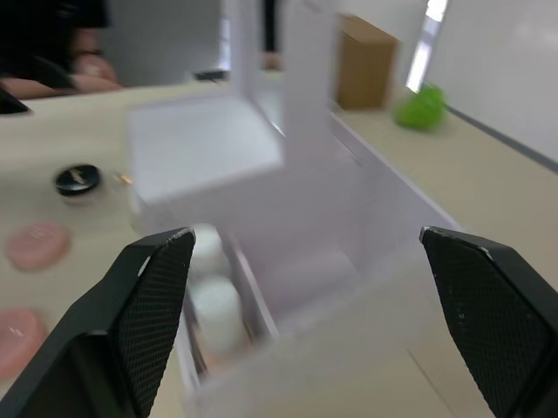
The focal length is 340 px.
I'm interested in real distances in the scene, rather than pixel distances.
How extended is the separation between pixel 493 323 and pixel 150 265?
0.071 meters

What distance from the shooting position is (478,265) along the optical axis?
0.074 meters

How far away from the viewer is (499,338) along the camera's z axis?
0.068 m

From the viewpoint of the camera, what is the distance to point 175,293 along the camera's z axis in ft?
0.279

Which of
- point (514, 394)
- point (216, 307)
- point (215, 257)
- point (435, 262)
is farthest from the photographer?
point (215, 257)

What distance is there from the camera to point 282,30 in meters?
0.198

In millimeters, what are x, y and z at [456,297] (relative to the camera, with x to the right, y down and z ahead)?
(44, 22, 84)

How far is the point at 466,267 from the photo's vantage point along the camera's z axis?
7.9 cm

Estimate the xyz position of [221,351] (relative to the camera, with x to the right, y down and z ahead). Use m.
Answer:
(-0.034, 0.084, 0.199)

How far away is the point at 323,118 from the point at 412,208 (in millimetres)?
90

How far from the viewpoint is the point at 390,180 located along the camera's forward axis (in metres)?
0.263

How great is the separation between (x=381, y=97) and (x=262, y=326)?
546 mm

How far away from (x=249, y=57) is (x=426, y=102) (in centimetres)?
36.6

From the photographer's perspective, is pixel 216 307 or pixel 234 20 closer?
pixel 216 307

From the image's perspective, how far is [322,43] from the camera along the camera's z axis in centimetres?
20.4

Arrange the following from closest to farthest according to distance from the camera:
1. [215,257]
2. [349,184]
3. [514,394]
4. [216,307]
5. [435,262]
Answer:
[514,394] → [435,262] → [216,307] → [215,257] → [349,184]

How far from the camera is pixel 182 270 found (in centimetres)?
9.1

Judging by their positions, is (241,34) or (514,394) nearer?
(514,394)

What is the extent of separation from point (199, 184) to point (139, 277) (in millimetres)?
194

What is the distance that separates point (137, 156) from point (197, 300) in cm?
15.5

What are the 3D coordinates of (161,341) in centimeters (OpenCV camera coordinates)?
(-2.6, 3.0, 7.5)

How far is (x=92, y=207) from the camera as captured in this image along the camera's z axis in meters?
0.414

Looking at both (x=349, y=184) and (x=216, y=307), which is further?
(x=349, y=184)
